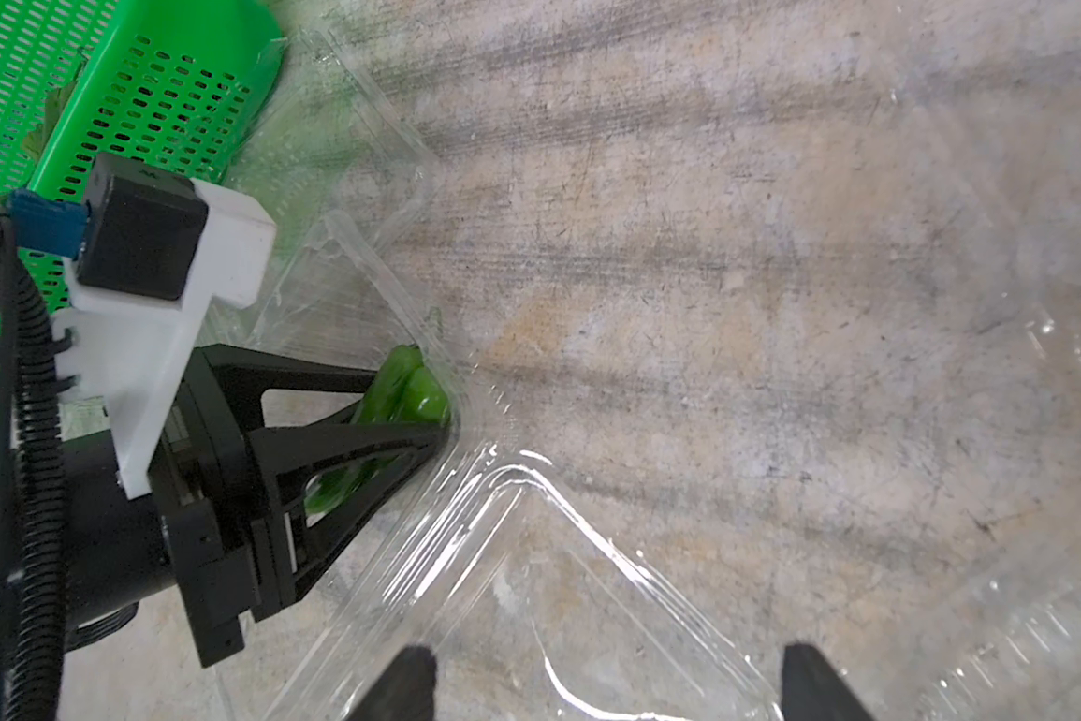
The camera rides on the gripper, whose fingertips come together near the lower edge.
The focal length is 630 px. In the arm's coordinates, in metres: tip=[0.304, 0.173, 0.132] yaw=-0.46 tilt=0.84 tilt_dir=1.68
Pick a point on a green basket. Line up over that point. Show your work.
Green basket: pixel (149, 32)
Spot straight below the gripper: (810, 587)
Error right in the image ≈ -0.298 m
Error up in the image ≈ 0.239 m
Image right, in the arm's axes = (cos(yaw), sin(yaw)) = (cos(-0.46), sin(-0.46)) = (0.896, -0.444)
Image up, in the arm's axes = (-sin(yaw), cos(yaw)) = (0.444, 0.896)
Move = error right · image right + error up · image up = -0.298 · (0.896, -0.444) + 0.239 · (0.444, 0.896) = (-0.161, 0.346) m
New position = tip + move = (0.304, 0.173) + (-0.161, 0.346) = (0.143, 0.519) m
Length of the move = √((-0.161)² + 0.346²) = 0.382 m
Lined up before the move (within 0.02 m)? 0.382 ≥ 0.02, so no
